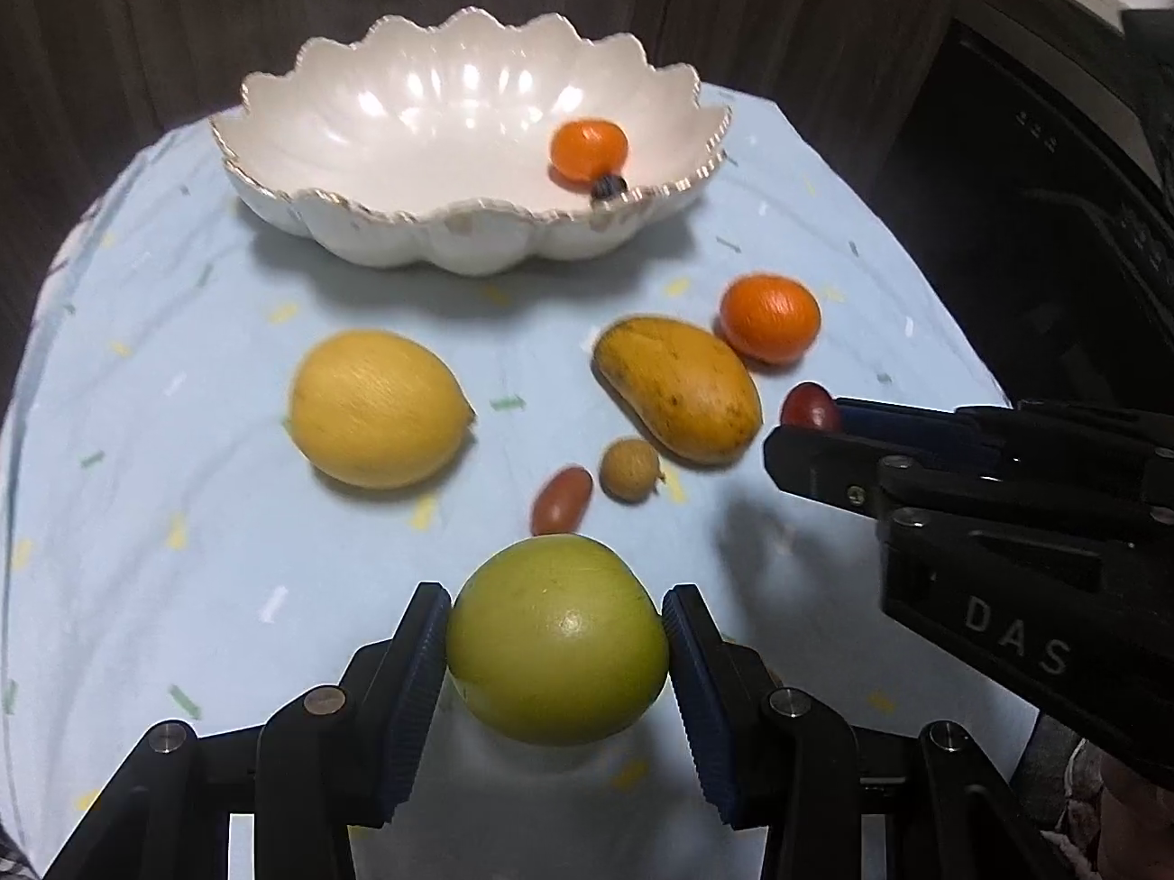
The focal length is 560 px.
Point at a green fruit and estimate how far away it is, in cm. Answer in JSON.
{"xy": [554, 631], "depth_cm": 9.8}
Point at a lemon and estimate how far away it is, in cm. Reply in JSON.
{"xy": [380, 411], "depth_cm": 16.4}
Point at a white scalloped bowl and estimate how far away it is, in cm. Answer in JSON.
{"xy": [399, 147], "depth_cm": 31.1}
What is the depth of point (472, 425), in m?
0.215
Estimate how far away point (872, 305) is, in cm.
27.8
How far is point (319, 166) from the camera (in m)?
0.284
